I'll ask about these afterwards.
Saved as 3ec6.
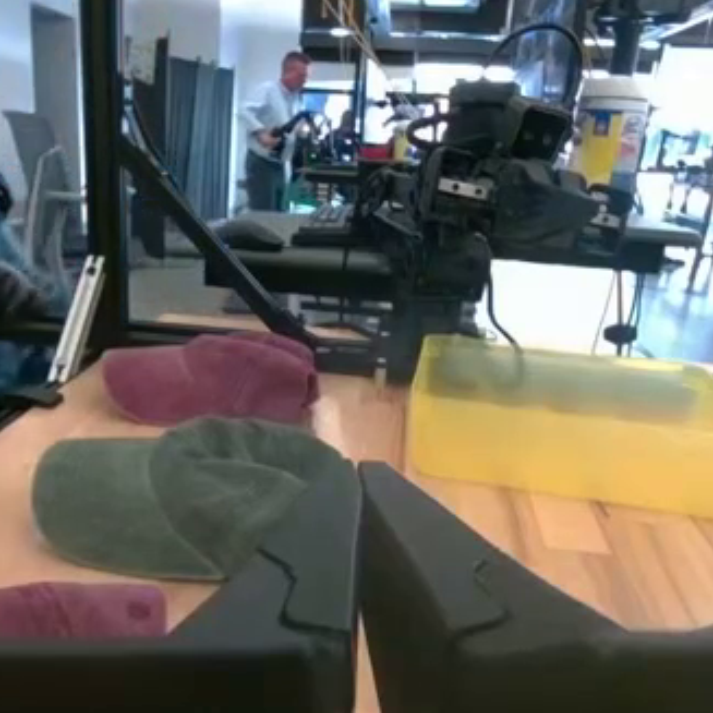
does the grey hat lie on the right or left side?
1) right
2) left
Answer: 2
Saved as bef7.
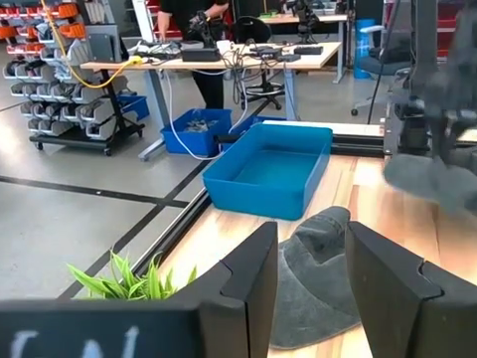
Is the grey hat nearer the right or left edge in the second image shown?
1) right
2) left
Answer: 1
